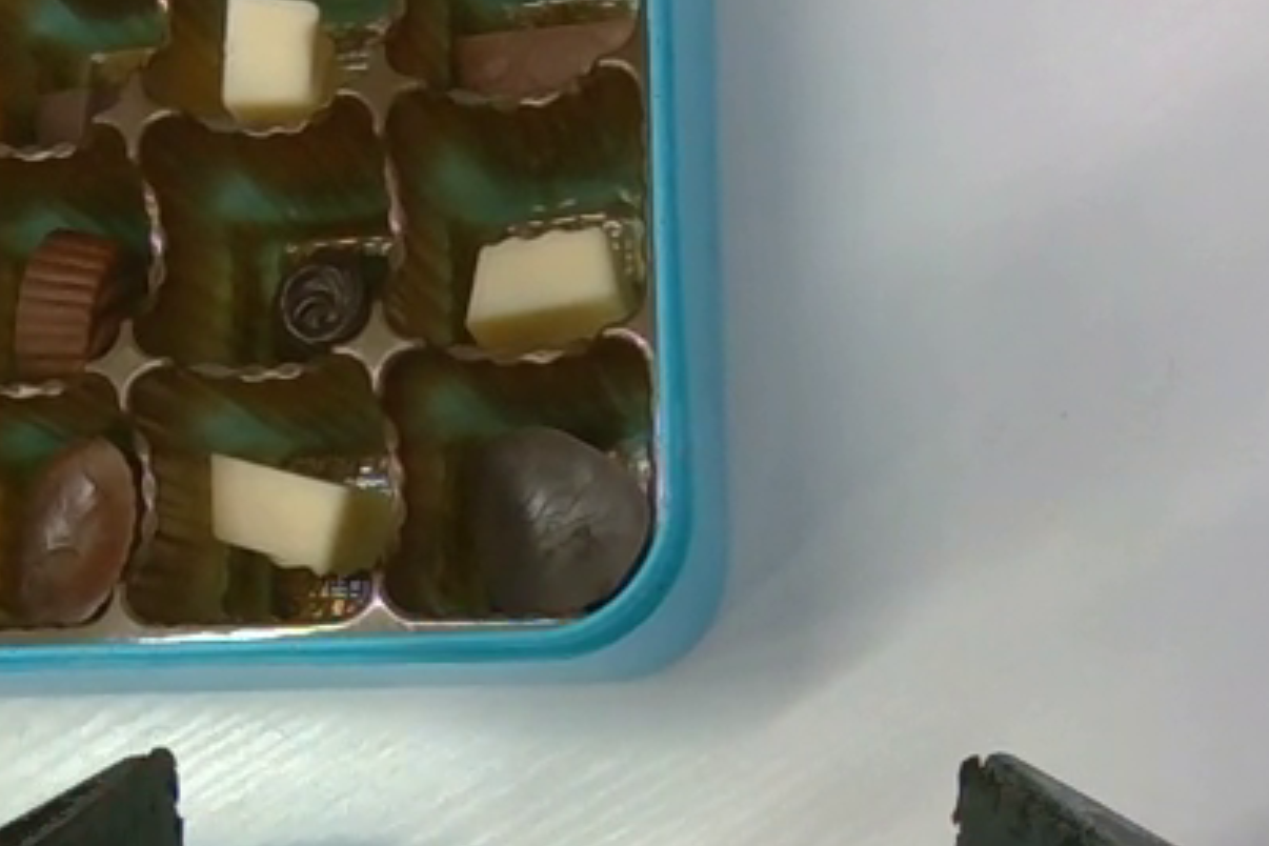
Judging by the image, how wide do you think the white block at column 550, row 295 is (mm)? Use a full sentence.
To fit around the white block at column 550, row 295, the fingers should spread 26mm.

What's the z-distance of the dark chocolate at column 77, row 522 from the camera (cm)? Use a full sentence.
Relative to the camera, the dark chocolate at column 77, row 522 sits at a depth of 24.2cm.

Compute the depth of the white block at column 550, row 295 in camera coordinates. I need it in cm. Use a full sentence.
From the viewpoint of this photo, the white block at column 550, row 295 is 22.8cm away.

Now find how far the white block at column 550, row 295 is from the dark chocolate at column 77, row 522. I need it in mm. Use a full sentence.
The real-world distance between the dark chocolate at column 77, row 522 and the white block at column 550, row 295 is approximately 93mm.

